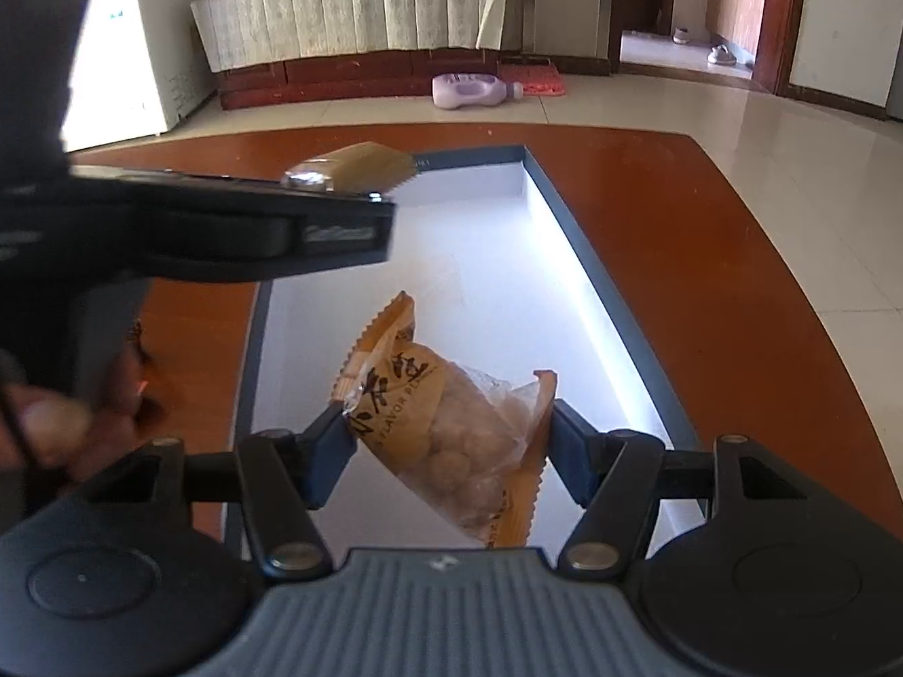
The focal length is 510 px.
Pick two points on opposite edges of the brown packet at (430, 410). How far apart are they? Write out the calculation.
Physical size ≈ 5.8 cm
Edges: (344, 364), (542, 470)
Size in the image = sqrt((542 - 344)^2 + (470 - 364)^2) = 225 px
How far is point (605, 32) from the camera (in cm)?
201.8
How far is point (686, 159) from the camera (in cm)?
43.6
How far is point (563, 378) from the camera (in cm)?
24.1
